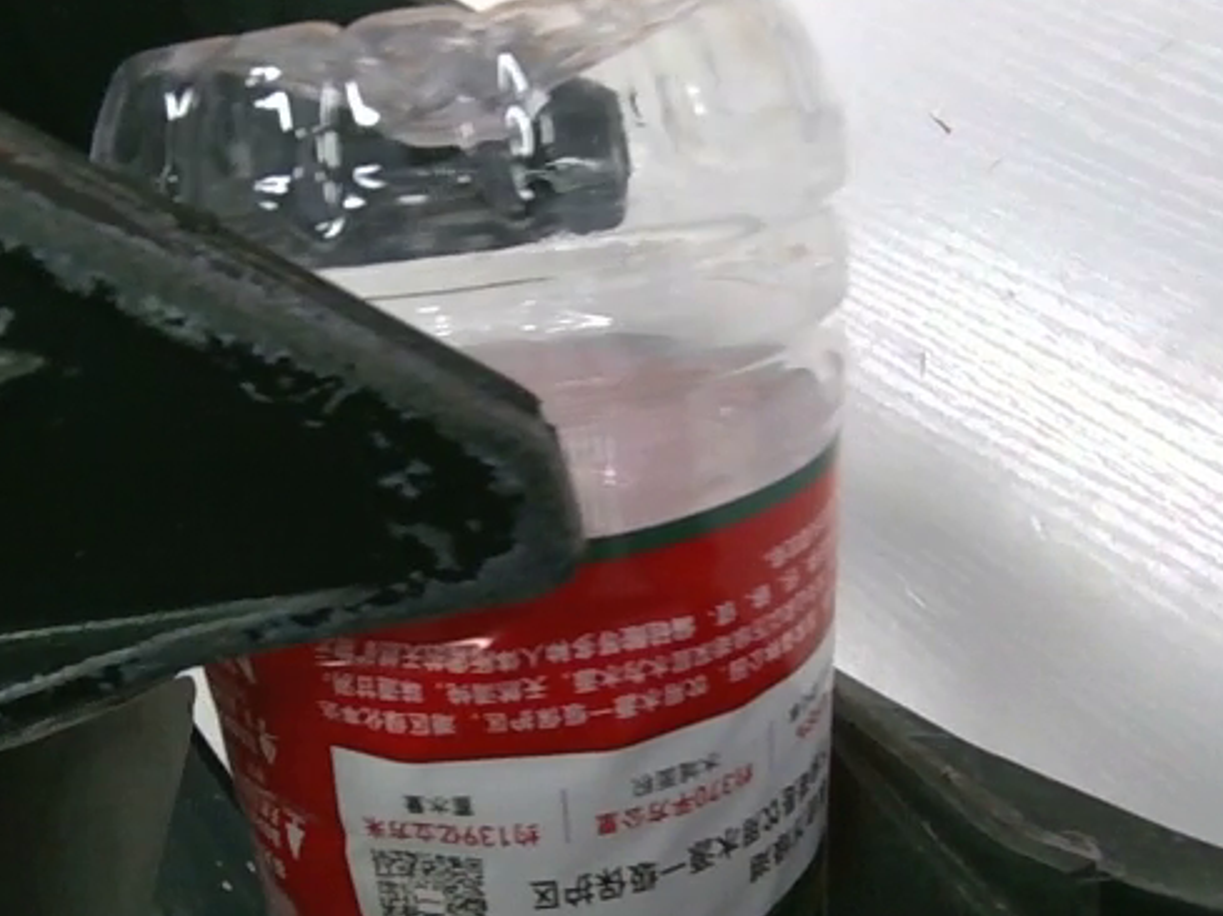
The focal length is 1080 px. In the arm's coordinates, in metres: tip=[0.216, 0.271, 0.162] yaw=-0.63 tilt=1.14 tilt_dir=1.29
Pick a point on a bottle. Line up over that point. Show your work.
Bottle: at (543, 166)
Going straight down, the gripper lands at: (469, 671)
Offset right in the image: about 0.047 m
Offset up in the image: about 0.038 m
Image right, in the arm's axes = (cos(yaw), sin(yaw)) = (cos(-0.63), sin(-0.63)) = (0.808, -0.589)
Image up, in the arm's axes = (-sin(yaw), cos(yaw)) = (0.589, 0.808)
Move = offset right * image right + offset up * image up = 0.047 * (0.808, -0.589) + 0.038 * (0.589, 0.808) = (0.060, 0.003) m
Target = tip + move = (0.216, 0.271) + (0.060, 0.003) = (0.276, 0.274) m
Distance to move = sqrt(0.060^2 + 0.003^2) = 0.060 m
Lined up already (within 0.02 m)? 0.060 >= 0.02, so no
